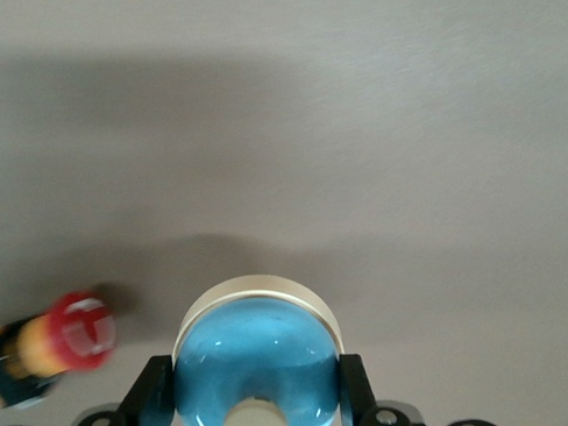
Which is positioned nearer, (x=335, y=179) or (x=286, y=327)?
(x=286, y=327)

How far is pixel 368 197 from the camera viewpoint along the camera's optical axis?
221 mm

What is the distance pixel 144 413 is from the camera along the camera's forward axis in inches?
4.91

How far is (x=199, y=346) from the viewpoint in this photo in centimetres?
14.4

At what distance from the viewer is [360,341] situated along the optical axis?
0.797 feet

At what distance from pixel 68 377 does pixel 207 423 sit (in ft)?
0.447

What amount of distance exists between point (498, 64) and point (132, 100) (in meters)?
0.170

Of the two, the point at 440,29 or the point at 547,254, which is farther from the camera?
the point at 547,254

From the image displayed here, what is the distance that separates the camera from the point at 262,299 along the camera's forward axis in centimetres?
15.0

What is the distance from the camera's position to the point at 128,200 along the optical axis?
0.705 feet

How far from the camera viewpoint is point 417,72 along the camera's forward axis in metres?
0.207

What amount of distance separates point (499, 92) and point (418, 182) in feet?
0.184

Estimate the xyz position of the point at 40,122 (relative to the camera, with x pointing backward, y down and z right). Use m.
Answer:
(-0.203, -0.041, -0.111)

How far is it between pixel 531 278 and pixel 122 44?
0.234 m

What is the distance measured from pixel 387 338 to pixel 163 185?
0.465ft

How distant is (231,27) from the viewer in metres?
0.197

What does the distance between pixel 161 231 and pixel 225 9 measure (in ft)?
0.348

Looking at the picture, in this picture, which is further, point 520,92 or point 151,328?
point 151,328

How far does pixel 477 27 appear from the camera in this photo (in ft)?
0.666

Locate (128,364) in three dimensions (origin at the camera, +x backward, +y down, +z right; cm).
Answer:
(-23.9, 8.1, -8.3)

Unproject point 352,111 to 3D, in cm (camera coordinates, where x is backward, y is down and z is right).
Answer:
(-21.0, -4.7, 3.2)

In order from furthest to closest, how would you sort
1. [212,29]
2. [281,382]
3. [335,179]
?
1. [335,179]
2. [212,29]
3. [281,382]

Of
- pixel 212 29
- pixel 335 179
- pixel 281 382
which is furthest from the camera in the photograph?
pixel 335 179
